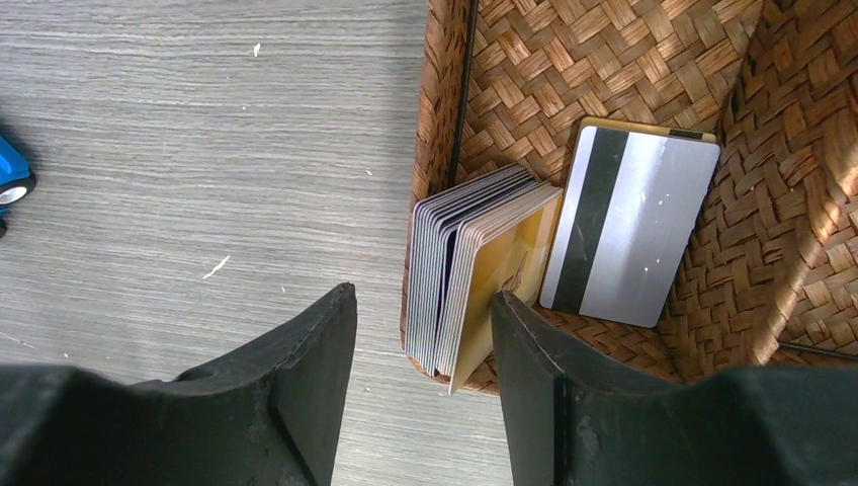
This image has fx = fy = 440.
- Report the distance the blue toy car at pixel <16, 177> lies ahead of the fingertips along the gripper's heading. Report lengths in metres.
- 0.095 metres.
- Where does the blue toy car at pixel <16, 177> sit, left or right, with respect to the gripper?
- Left.
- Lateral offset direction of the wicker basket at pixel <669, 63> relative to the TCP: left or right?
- Right.
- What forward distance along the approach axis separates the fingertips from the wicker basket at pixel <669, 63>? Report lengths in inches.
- 3.2 inches.
